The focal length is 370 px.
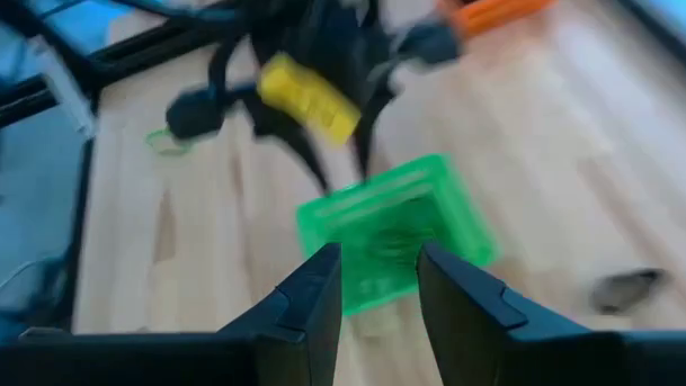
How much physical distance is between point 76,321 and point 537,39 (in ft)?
2.095

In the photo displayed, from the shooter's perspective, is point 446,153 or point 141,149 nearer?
point 446,153

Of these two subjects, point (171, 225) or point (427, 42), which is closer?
point (427, 42)

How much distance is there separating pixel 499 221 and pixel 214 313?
30.6 cm

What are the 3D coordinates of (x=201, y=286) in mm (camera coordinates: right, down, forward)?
(-156, 103, 403)

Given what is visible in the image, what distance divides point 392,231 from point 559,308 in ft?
0.528

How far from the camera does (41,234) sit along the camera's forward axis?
1.637 m

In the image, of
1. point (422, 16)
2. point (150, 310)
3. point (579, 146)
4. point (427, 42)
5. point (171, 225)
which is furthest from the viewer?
point (422, 16)

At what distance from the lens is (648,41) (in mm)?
397

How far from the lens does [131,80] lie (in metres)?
0.603

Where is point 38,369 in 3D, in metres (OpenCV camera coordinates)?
(-0.029, 0.017, 0.035)

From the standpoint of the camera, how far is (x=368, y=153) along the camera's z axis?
261 millimetres

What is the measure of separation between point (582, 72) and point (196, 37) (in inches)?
21.45

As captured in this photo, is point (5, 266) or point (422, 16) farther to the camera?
point (5, 266)

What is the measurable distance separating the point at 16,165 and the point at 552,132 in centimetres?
246.5

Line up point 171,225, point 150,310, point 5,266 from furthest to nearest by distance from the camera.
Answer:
point 5,266
point 171,225
point 150,310

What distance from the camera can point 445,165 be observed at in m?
0.332

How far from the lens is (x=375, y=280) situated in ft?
1.160

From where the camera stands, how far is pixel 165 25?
2.005 feet

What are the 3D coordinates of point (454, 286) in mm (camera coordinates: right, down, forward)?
(23, 19, 74)

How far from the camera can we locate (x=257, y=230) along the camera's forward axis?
0.418 m

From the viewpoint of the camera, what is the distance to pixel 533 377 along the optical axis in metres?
0.050

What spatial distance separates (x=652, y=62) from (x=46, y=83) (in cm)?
86.5
